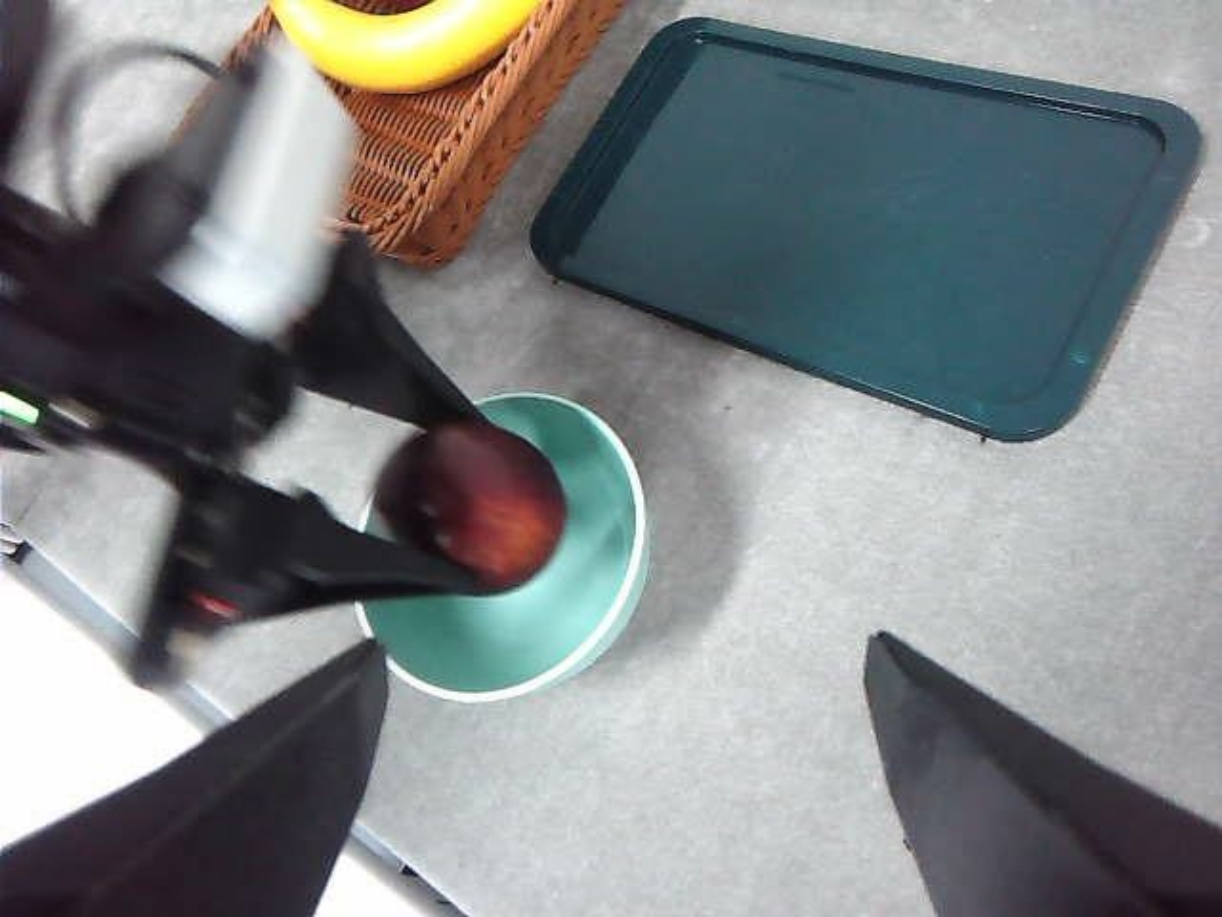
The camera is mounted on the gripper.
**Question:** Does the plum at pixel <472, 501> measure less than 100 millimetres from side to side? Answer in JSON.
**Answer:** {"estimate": true}

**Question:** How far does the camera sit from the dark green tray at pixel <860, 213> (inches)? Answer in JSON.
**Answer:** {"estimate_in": 15.3}

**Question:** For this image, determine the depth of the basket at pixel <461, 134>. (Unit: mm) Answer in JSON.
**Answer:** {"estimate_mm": 403}

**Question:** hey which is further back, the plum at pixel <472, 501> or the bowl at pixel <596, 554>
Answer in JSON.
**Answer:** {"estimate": "bowl"}

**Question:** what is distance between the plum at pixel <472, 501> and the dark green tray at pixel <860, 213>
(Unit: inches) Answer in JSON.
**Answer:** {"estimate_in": 9.0}

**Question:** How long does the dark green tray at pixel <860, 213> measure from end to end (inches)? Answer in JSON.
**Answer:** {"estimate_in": 10.6}

